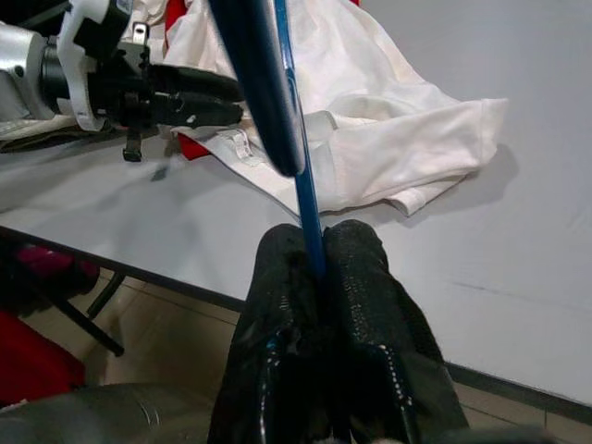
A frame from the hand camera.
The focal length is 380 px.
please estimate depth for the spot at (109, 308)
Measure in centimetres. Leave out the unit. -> 100.9
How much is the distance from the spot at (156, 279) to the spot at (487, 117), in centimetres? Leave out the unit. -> 24.0
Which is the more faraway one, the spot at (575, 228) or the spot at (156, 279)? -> spot at (156, 279)
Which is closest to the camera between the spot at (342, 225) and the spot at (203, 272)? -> spot at (342, 225)
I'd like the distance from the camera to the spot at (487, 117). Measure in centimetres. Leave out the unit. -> 22.9
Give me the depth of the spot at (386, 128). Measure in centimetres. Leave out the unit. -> 23.2
